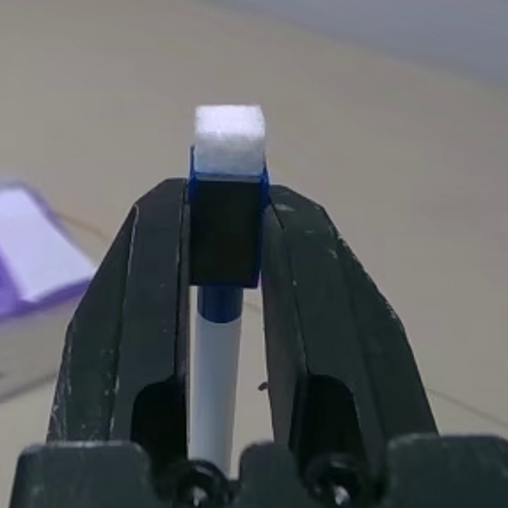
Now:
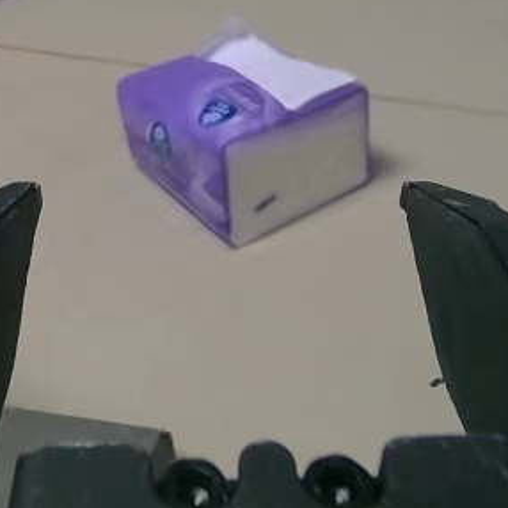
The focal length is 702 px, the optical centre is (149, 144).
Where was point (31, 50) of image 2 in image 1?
out of view
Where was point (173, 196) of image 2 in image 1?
out of view
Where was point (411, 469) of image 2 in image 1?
on the gripper
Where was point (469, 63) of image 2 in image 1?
hidden
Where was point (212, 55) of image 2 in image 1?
out of view
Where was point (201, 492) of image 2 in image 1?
on the gripper
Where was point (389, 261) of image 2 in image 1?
hidden
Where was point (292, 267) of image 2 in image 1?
out of view
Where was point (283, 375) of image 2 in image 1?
out of view
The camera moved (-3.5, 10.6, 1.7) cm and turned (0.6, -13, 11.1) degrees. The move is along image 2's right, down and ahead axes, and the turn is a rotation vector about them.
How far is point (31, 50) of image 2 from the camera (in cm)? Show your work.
Match in image 1: out of view, so can't triangulate
Depth by eye ≈ 69.8 cm
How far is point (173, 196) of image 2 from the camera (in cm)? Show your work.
Match in image 1: out of view, so can't triangulate
Depth by eye ≈ 40.6 cm
